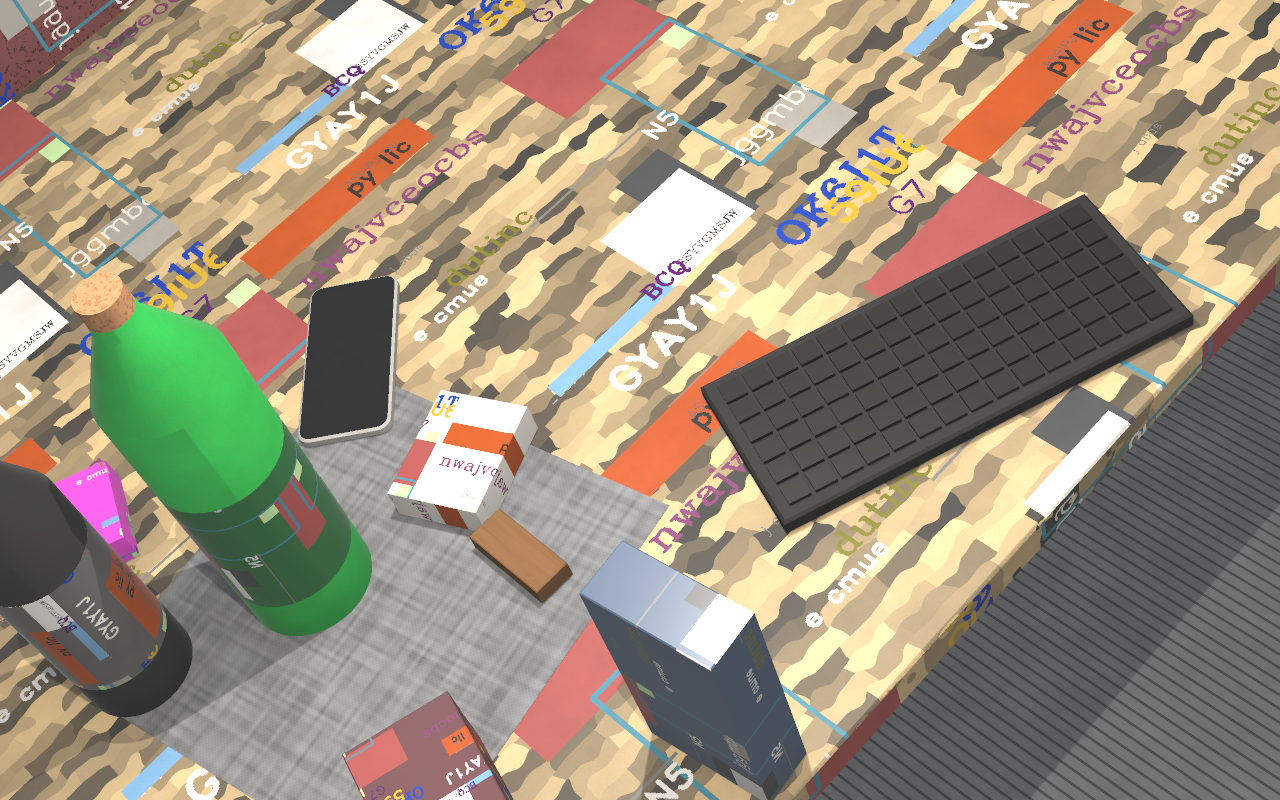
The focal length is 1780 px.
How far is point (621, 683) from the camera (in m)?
1.11
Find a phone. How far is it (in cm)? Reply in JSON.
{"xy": [350, 361], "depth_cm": 131.0}
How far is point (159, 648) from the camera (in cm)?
115.8
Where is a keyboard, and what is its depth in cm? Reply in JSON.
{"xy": [942, 360], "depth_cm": 117.5}
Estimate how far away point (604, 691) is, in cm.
110.9
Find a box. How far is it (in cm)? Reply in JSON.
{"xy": [696, 669], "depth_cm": 91.9}
